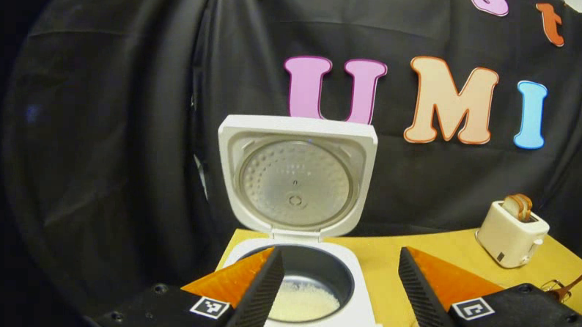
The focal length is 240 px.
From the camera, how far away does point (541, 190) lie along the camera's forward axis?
50.1 cm

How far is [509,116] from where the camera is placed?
0.511 metres

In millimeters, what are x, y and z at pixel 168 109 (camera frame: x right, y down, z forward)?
(-348, -157, 574)

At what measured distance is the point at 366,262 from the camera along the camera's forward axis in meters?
0.537

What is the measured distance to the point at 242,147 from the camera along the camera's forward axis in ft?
1.093

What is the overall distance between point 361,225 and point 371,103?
47.8 cm

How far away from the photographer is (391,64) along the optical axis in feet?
1.849

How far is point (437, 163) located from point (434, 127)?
0.140 meters

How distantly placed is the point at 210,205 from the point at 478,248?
2.887ft

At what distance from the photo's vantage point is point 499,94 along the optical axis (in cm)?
50.0

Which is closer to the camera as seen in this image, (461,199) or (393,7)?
(393,7)

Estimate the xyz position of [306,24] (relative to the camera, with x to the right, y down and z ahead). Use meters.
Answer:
(0.022, -0.462, 0.580)

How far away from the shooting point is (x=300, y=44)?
23.92 inches

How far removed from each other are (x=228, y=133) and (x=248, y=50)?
1.480 feet

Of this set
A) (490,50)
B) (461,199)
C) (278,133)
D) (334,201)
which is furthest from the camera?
(461,199)

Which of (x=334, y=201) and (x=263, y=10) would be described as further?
(x=263, y=10)

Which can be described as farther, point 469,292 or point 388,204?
point 388,204

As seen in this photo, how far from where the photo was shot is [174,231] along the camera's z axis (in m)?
0.653

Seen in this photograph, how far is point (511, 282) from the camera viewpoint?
1.033ft

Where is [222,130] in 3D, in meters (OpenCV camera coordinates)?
(-0.098, -0.051, 0.318)

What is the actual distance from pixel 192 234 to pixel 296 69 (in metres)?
0.680

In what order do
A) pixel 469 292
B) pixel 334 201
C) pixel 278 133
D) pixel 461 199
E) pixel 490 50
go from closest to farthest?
1. pixel 469 292
2. pixel 278 133
3. pixel 334 201
4. pixel 490 50
5. pixel 461 199

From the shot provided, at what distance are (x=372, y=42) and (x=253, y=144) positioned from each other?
0.506m
